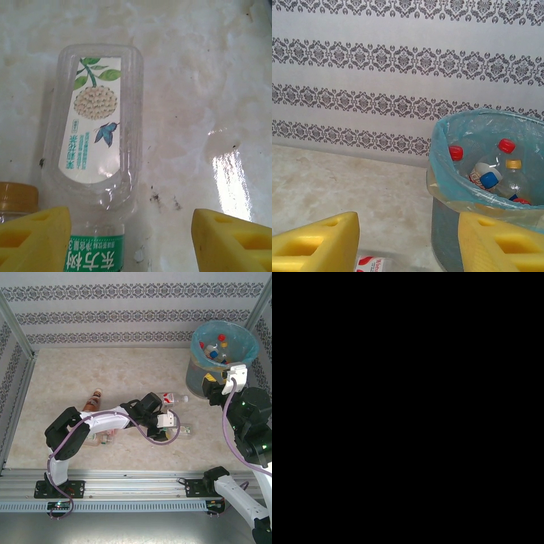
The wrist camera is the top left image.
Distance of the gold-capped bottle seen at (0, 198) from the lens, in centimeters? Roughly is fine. 12 centimeters from the camera.
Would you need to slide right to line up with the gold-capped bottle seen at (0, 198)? no
